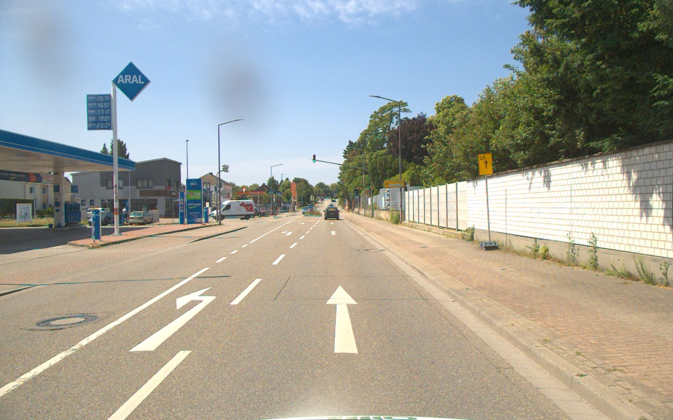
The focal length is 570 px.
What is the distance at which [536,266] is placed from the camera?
40.9ft

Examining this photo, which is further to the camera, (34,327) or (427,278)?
(427,278)

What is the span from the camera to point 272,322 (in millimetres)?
7438

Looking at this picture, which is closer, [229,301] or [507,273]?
[229,301]

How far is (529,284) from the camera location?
9.87 meters

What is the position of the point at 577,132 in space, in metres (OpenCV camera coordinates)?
(4.87, -1.46, 11.70)

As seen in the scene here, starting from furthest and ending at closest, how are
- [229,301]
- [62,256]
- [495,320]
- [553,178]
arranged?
1. [62,256]
2. [553,178]
3. [229,301]
4. [495,320]

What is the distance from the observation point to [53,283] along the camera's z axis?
1285cm

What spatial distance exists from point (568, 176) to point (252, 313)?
27.5 ft

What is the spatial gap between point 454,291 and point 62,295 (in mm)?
7163

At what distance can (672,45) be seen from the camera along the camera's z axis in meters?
8.11

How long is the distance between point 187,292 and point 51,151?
25.2 m

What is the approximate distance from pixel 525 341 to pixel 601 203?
6.21 metres

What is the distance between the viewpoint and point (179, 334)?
6739 mm

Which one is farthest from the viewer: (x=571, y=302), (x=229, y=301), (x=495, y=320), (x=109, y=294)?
(x=109, y=294)

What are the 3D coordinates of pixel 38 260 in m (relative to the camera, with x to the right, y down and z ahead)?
(-9.93, 1.68, 18.48)

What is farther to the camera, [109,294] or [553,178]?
[553,178]

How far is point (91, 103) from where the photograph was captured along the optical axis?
30939 millimetres

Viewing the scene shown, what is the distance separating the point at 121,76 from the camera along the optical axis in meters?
31.0

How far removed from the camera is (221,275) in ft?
41.9

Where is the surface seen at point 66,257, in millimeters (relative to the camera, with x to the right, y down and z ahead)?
(-9495, 1690, 19522)

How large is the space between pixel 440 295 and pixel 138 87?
26.0 meters

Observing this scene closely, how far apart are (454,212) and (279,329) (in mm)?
19310
